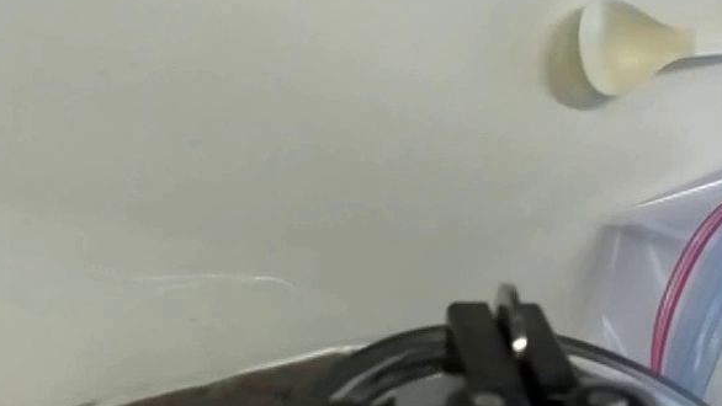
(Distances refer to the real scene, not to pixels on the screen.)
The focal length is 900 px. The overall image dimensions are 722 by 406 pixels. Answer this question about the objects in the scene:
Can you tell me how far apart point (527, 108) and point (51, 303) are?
0.596 ft

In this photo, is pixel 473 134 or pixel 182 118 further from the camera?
pixel 473 134

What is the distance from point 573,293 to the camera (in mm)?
351

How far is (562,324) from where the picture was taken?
348 mm

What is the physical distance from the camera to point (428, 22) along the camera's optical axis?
12.11 inches

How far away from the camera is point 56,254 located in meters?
0.242

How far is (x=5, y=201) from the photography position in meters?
0.235

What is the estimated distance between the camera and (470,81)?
31.8 cm

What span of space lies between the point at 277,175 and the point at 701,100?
202mm

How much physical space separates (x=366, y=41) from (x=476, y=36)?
4.6 cm

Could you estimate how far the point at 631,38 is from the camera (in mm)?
349

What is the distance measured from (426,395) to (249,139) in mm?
133

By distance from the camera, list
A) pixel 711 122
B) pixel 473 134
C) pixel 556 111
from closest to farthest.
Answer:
pixel 473 134 < pixel 556 111 < pixel 711 122

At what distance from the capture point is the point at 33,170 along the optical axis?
23.9 cm

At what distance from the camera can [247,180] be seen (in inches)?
10.74

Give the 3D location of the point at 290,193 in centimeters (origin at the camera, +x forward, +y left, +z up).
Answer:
(28.1, 2.2, 0.3)

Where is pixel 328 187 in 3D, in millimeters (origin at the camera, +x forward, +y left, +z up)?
(289, 11, 5)

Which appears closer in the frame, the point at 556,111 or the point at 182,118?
the point at 182,118

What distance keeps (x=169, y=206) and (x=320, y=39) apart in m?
0.072

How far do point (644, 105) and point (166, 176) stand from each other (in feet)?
0.664

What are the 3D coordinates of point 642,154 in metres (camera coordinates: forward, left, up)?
(0.368, -0.112, 0.019)

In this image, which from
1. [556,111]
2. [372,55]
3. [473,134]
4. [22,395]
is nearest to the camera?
[22,395]

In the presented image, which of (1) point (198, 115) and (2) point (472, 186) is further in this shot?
(2) point (472, 186)
